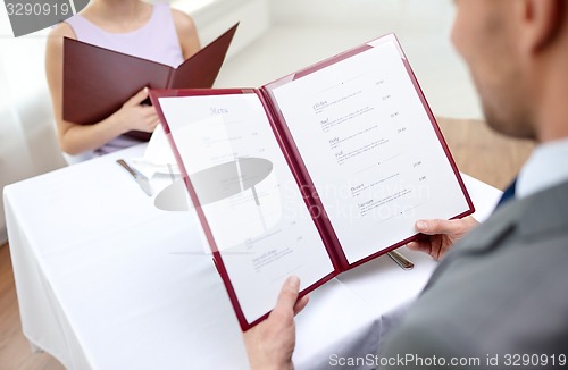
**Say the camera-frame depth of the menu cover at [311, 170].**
4.4 feet

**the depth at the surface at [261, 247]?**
4.1 feet

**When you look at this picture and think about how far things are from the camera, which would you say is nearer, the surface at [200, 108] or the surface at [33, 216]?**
The surface at [200, 108]

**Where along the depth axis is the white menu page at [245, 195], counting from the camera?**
4.1 feet

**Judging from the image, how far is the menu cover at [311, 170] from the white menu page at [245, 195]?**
0.4 feet

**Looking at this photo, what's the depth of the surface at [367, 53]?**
4.5 feet

